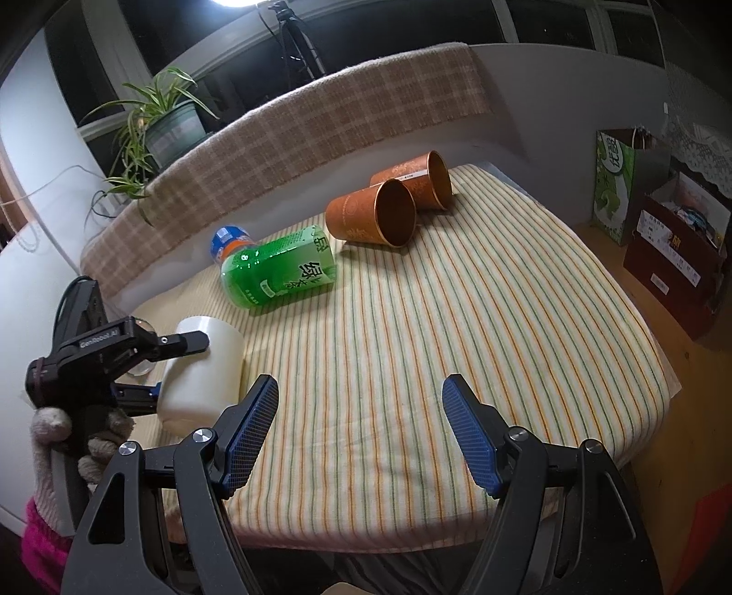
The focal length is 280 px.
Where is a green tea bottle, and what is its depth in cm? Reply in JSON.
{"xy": [298, 261], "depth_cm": 26.5}
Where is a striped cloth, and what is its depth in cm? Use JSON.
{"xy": [494, 294], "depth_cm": 21.4}
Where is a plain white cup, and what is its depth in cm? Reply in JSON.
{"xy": [199, 387], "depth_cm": 19.0}
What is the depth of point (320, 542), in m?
0.14
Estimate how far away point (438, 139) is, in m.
0.39
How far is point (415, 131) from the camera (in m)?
0.38
